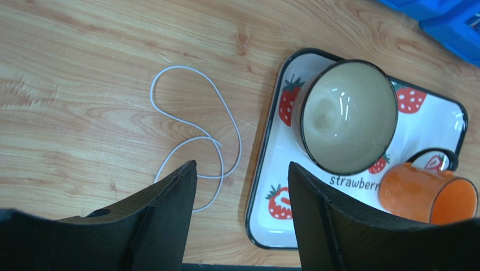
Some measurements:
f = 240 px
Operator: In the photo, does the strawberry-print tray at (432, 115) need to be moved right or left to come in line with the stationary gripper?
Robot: left
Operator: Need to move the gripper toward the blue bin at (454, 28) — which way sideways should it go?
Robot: right
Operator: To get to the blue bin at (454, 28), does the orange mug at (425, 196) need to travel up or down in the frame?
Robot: up
